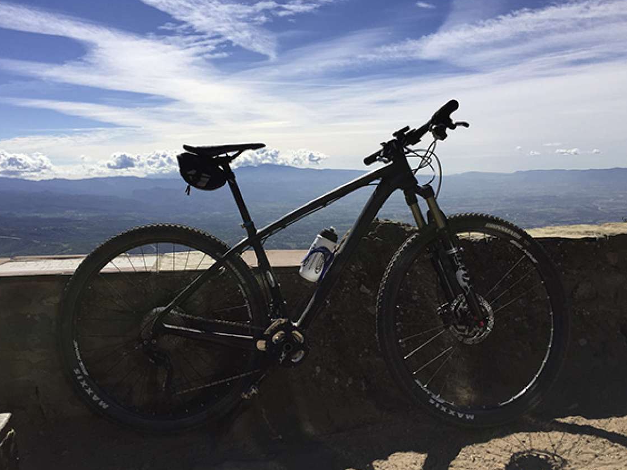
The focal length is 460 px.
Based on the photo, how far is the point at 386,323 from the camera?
305cm

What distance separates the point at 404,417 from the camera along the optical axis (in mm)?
3471

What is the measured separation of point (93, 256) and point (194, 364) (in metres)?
1.14

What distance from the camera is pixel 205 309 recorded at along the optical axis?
3582mm

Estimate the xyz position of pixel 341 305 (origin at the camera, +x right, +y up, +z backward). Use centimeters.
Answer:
(22, -57, -376)

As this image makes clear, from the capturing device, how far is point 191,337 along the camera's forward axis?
3.16 m

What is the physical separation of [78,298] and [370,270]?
2167mm

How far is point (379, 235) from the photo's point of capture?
387cm

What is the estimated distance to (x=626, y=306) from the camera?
4075 millimetres

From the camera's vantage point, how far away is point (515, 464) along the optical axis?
2810 mm

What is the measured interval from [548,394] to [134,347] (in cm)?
319

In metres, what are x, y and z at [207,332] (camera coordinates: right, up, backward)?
(-0.73, -0.67, -3.19)

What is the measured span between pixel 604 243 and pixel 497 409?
198cm

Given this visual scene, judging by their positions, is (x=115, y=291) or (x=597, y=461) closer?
(x=597, y=461)

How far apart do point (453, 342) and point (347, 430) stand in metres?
1.14

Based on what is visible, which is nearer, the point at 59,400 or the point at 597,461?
the point at 597,461

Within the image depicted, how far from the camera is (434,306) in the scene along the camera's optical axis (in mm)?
3862

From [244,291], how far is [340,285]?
93 cm

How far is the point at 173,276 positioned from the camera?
3.48 meters

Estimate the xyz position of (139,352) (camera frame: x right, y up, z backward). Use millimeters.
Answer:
(-1316, -888, -3489)
